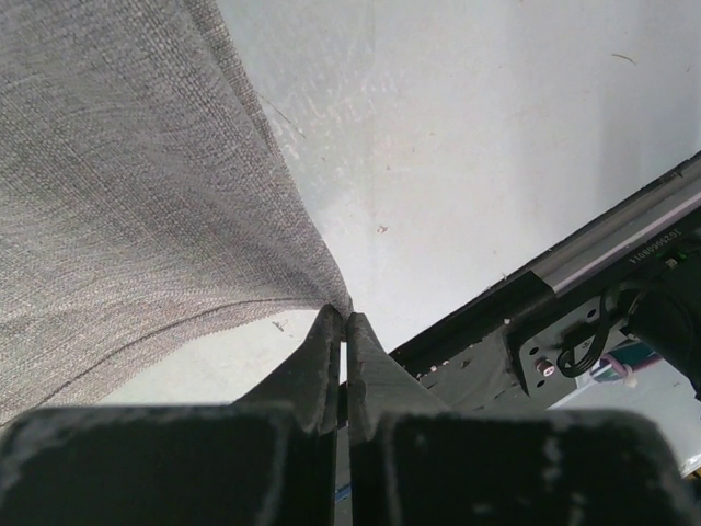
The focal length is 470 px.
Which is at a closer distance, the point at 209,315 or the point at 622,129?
the point at 209,315

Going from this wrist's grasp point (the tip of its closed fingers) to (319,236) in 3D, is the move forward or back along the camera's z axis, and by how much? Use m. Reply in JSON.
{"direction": "forward", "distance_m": 0.024}

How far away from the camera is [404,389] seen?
84mm

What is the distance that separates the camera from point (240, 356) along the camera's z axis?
0.198m

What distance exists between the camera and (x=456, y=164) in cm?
18.5

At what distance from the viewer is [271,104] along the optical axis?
143 millimetres

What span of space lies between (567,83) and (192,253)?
0.511 ft

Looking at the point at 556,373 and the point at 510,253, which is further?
the point at 556,373

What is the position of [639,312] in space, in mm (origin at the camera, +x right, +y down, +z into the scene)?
(166, 29, 268)

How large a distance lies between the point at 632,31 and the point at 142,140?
7.21 inches

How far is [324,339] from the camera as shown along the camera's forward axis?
0.369ft

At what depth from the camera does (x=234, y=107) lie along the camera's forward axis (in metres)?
0.136

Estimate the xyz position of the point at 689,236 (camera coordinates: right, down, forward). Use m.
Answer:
(0.194, -0.015, 0.266)

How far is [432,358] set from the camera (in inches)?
10.02

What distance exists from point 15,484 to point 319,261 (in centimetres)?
14.6

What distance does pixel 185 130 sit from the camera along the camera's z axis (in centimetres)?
13.5

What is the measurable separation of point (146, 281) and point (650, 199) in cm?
25.4

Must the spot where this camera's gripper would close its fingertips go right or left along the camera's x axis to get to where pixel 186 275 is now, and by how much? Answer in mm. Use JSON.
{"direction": "left", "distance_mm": 55}

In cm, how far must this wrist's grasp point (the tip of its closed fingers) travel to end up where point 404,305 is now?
7.5

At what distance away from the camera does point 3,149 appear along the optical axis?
124 millimetres

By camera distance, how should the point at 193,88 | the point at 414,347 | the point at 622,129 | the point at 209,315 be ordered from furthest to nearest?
the point at 414,347, the point at 622,129, the point at 209,315, the point at 193,88

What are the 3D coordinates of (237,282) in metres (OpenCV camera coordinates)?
(-0.041, 0.007, 0.171)

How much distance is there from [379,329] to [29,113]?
0.157m

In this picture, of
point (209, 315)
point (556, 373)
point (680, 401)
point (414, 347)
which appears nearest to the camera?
point (209, 315)

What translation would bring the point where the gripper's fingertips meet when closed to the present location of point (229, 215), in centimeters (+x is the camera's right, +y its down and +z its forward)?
(-3.9, -3.4, 0.5)

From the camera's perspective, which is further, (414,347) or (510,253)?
(414,347)

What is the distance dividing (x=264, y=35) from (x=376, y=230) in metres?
0.083
